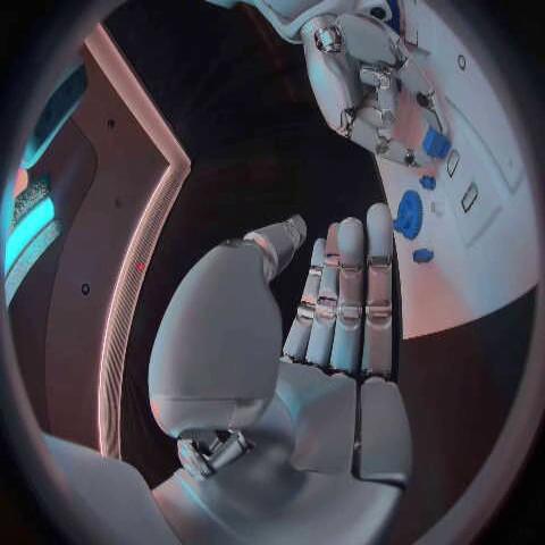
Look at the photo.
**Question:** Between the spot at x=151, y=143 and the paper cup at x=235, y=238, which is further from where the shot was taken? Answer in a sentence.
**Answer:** I'd need a view that shows the paper cup, and this one doesn't.

